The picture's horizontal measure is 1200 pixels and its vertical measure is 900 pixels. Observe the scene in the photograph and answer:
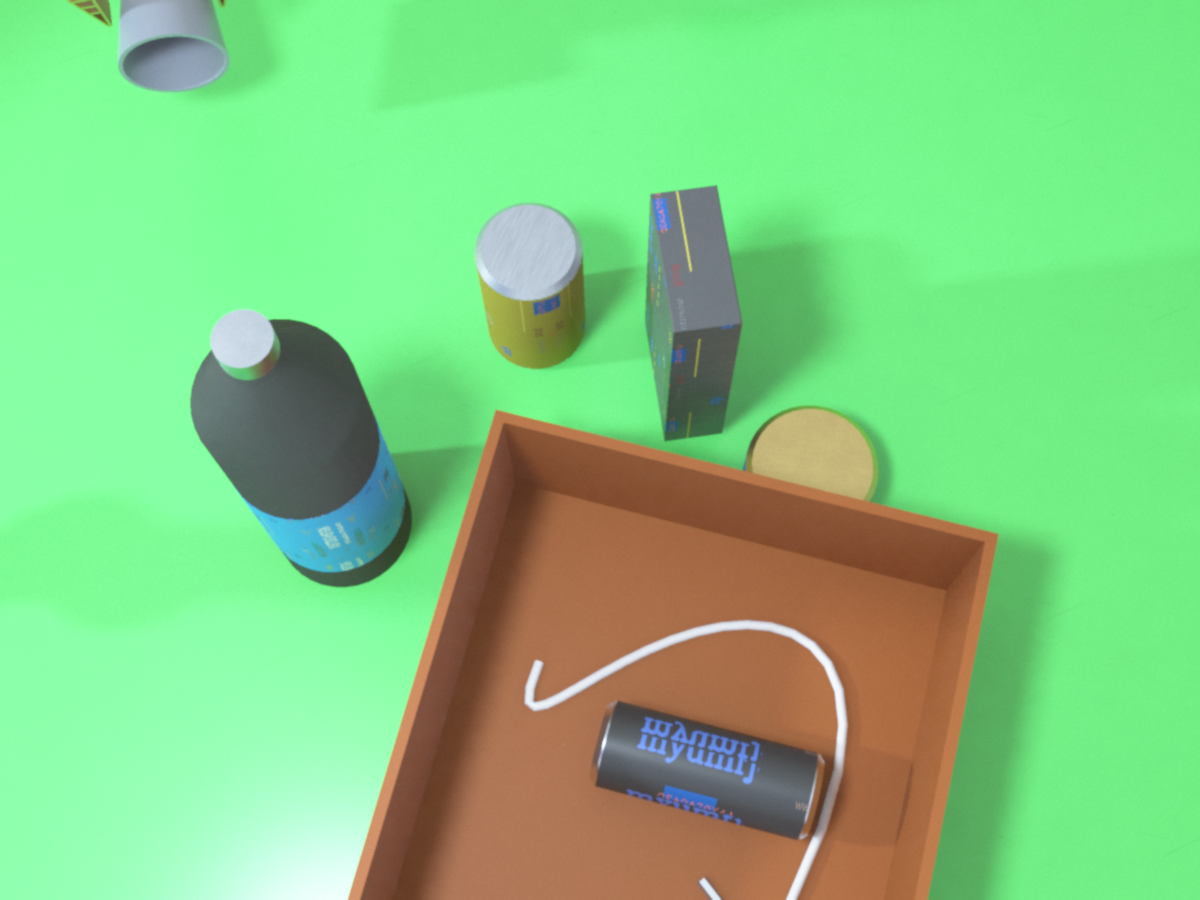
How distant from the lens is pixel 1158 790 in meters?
1.013

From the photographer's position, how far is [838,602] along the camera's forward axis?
3.444 feet

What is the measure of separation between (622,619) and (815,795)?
17.0 cm

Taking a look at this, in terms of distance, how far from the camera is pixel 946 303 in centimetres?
111.9

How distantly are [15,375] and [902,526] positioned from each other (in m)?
0.598

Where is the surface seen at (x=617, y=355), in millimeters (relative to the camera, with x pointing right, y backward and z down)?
(12, -1109, -64)

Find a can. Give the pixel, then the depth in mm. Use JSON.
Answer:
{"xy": [532, 284], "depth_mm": 993}

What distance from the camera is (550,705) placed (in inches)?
40.37

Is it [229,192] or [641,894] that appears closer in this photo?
[641,894]

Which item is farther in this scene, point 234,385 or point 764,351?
point 764,351

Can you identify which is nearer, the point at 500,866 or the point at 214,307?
the point at 500,866

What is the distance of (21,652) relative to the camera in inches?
41.24

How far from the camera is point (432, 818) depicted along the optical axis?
3.309 feet

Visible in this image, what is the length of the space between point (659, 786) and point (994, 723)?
0.221 meters

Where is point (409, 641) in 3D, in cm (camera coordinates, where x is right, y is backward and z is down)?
(-12.1, -104.7, 12.2)

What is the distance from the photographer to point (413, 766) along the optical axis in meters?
0.949

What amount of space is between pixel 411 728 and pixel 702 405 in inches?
10.89

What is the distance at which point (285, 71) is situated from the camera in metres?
1.182
